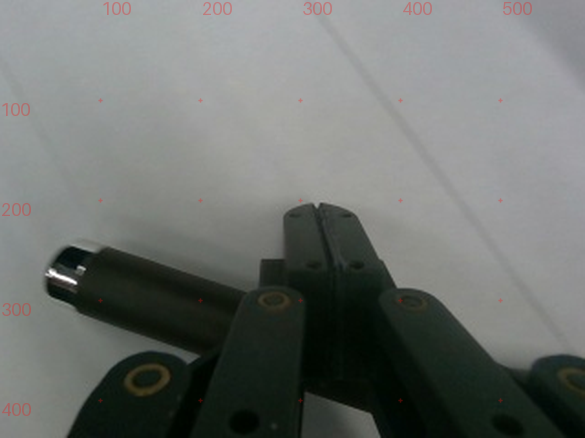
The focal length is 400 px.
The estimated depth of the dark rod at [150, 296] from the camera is 8.6 cm.
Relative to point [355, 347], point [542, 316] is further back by 2.8 cm.
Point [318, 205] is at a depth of 11.3 cm.
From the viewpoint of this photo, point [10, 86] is 12.3 cm away.
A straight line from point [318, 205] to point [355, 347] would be 4.6 cm long.
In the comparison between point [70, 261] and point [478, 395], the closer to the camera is point [478, 395].
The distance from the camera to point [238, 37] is 12.0 cm.
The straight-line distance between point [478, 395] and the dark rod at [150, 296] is 6.5 cm.
